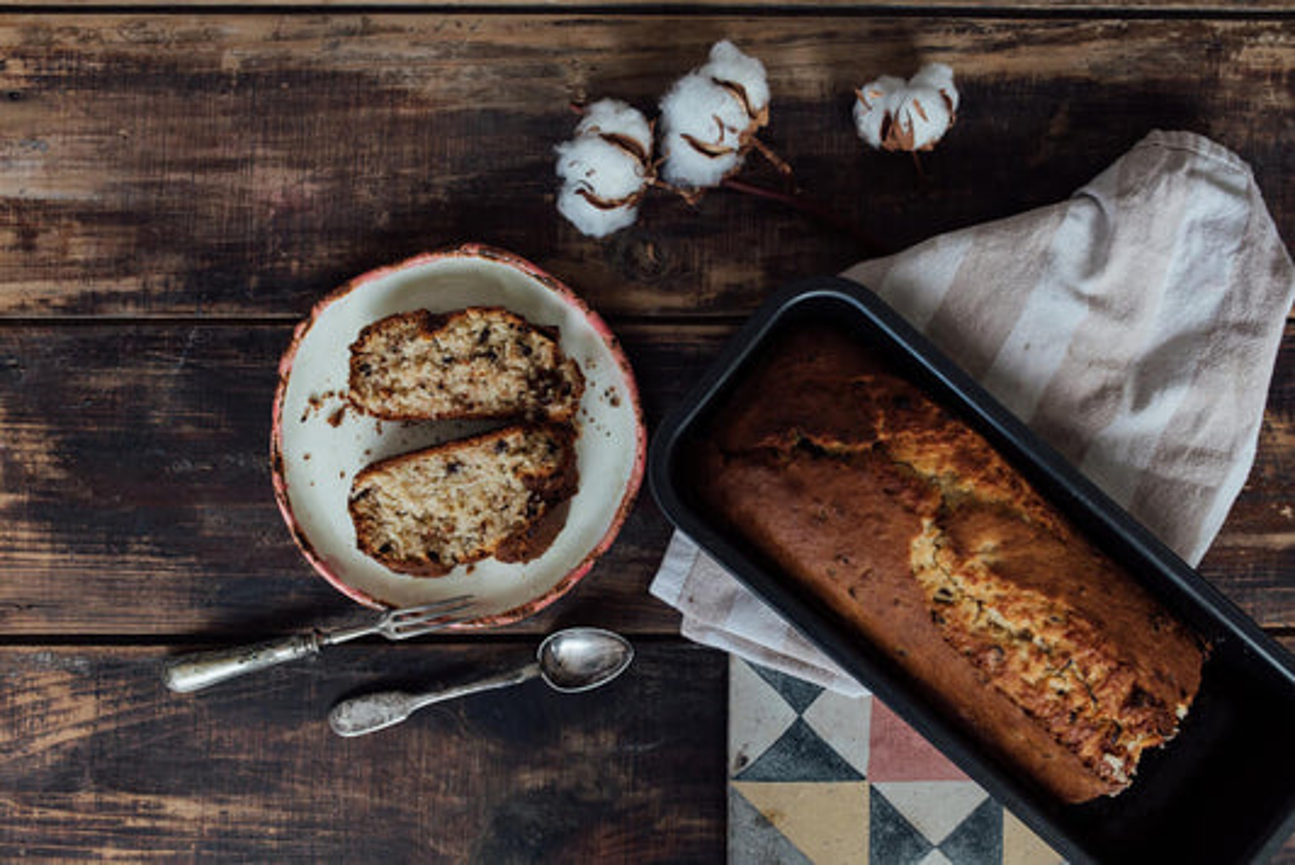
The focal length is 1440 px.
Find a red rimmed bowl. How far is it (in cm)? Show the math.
Pixel: (358, 438)
Opposite edges: (275, 419), (645, 448)
Apparent size = sqrt((645 - 275)**2 + (448 - 419)**2) = 371 px
Actual size ~ 17.8 cm
Depth = focal length * actual size / apparent size = 1440 * 17.8 / 371 = 69.1 cm
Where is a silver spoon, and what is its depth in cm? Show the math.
Pixel: (550, 664)
Opposite edges: (329, 722), (632, 647)
Apparent size = sqrt((632 - 329)**2 + (722 - 647)**2) = 312 px
Actual size ~ 15.4 cm
Depth = focal length * actual size / apparent size = 1440 * 15.4 / 312 = 71.1 cm
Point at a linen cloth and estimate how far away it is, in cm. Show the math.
Pixel: (1084, 355)
Opposite edges: (686, 632), (1269, 219)
Apparent size = sqrt((1269 - 686)**2 + (632 - 219)**2) = 714 px
Actual size ~ 32.9 cm
Depth = focal length * actual size / apparent size = 1440 * 32.9 / 714 = 66.4 cm
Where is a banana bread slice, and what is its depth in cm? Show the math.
Pixel: (462, 368)
Opposite edges: (351, 363), (581, 375)
Apparent size = sqrt((581 - 351)**2 + (375 - 363)**2) = 230 px
Actual size ~ 10.9 cm
Depth = focal length * actual size / apparent size = 1440 * 10.9 / 230 = 68.2 cm
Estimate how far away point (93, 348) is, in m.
0.72
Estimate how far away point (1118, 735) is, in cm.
58.4
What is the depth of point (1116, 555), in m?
0.62
